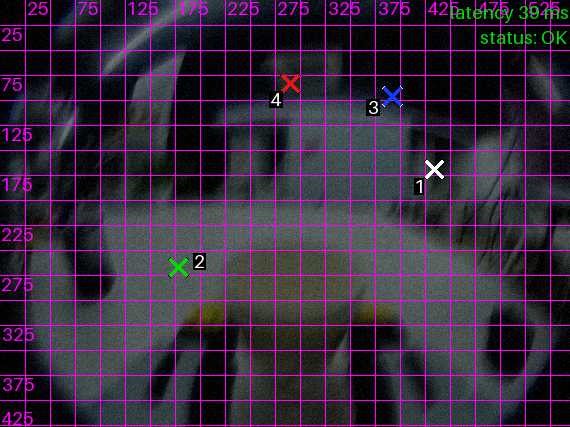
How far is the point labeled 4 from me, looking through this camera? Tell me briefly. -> Depth: 2.4 meters.
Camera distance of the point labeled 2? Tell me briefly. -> 0.3 meters from the camera.
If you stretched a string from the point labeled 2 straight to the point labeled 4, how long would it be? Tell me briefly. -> It's about 3.1 meters.
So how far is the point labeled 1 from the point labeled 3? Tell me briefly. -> About 4.0 meters.
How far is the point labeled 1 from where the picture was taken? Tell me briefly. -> Roughly 5.2 meters from the viewpoint.
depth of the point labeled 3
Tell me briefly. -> I'd say 2.8 meters.
